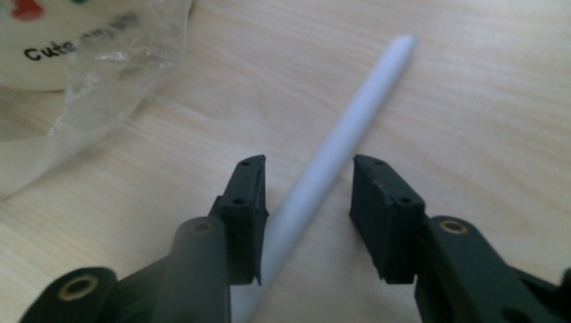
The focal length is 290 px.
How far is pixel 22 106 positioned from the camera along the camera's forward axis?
0.14 metres

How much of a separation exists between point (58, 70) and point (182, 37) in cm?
6.0

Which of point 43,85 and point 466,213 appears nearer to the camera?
point 466,213

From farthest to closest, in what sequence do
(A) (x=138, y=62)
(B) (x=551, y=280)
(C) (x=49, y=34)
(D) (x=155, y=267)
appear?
(A) (x=138, y=62) > (C) (x=49, y=34) > (B) (x=551, y=280) > (D) (x=155, y=267)

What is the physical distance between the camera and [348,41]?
0.15 metres

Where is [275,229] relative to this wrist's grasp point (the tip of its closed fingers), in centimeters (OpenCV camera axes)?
(-1.2, 1.9, -0.3)

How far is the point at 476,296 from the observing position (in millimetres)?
47

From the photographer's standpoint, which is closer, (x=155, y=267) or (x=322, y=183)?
(x=155, y=267)

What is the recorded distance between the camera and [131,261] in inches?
4.29

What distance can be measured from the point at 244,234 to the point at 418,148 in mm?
88

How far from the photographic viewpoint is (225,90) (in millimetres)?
141

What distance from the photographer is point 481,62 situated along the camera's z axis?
0.14 meters

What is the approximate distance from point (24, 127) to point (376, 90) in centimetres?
16.5

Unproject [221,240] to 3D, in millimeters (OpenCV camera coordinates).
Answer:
(-13, 17, 62)

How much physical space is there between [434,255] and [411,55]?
0.12 metres

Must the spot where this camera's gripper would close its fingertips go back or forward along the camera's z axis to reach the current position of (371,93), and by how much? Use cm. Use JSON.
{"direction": "forward", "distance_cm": 2.1}

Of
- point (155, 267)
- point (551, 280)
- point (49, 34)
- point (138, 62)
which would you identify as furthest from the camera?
point (138, 62)

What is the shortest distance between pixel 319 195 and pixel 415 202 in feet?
0.17

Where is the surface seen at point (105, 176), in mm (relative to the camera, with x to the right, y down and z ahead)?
(-76, 7, 124)

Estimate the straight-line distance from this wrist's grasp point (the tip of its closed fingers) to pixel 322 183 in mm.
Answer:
10

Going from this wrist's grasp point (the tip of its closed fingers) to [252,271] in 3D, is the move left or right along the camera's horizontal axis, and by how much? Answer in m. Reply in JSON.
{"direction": "left", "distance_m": 0.017}

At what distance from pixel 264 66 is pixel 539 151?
0.416ft

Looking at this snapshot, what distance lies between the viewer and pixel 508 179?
117 mm

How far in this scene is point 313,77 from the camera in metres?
0.14

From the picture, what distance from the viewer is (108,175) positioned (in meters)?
0.12

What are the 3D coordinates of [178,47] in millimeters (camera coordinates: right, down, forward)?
(-57, -60, 155)

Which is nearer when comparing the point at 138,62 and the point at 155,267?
the point at 155,267
